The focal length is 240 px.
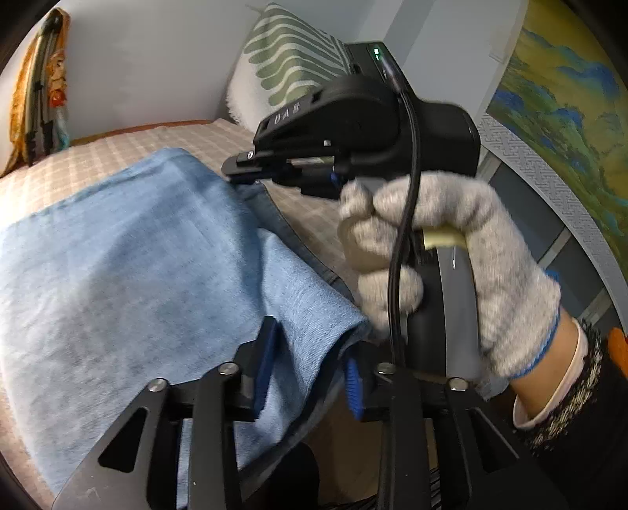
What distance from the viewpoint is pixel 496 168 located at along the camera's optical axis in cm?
86.3

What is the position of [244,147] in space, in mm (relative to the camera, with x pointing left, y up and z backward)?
(134, 237, -445)

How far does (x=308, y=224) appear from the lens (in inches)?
12.36

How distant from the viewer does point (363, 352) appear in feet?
0.29

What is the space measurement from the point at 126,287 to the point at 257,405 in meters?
0.11

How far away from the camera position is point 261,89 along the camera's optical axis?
1.541 feet

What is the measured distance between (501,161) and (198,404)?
134.9 centimetres

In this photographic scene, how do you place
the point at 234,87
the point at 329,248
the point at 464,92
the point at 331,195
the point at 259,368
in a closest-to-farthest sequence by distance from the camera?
the point at 259,368, the point at 331,195, the point at 329,248, the point at 234,87, the point at 464,92

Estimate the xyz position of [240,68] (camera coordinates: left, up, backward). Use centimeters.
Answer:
(18.2, 50.9, -46.2)

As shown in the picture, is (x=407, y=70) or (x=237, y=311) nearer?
(x=237, y=311)

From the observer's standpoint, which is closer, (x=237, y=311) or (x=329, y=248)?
(x=237, y=311)

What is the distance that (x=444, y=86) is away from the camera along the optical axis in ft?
2.46

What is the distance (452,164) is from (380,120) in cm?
4.8

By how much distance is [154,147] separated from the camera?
13.38 inches

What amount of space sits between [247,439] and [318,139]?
0.501 ft

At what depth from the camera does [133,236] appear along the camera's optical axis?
12.8 cm

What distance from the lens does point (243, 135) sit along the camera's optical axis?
1.623 ft
